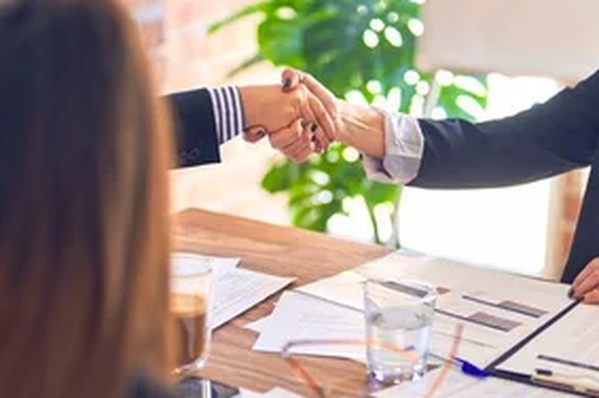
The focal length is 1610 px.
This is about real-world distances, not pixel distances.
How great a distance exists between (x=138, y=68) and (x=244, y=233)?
1130 mm

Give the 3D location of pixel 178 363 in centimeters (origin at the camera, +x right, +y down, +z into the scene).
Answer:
(-13, 18, 175)

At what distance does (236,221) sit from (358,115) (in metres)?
0.28

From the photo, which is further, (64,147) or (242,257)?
(242,257)

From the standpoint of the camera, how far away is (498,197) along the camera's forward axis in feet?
12.2

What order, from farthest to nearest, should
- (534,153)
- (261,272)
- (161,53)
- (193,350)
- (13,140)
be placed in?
1. (161,53)
2. (534,153)
3. (261,272)
4. (193,350)
5. (13,140)

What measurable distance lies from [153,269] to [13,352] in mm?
120

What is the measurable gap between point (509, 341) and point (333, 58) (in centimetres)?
151

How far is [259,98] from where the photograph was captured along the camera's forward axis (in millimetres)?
2462

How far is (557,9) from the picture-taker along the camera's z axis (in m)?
3.11

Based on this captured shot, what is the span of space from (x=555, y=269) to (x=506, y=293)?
4.96 ft

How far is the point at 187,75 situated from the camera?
3.51m

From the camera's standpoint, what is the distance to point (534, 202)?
12.0ft

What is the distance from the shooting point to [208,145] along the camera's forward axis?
2360 millimetres

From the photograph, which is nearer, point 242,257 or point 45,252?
point 45,252

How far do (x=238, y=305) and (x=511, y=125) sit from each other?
0.72 m

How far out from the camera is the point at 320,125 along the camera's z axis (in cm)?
249

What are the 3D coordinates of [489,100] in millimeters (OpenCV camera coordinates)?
(401, -207, 3378)

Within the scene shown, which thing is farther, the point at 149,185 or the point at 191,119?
the point at 191,119

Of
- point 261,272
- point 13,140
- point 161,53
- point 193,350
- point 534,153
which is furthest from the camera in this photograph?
point 161,53

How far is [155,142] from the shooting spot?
3.82 ft

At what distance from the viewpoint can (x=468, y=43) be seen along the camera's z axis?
317cm

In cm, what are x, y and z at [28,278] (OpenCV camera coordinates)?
(-18, 5, 110)
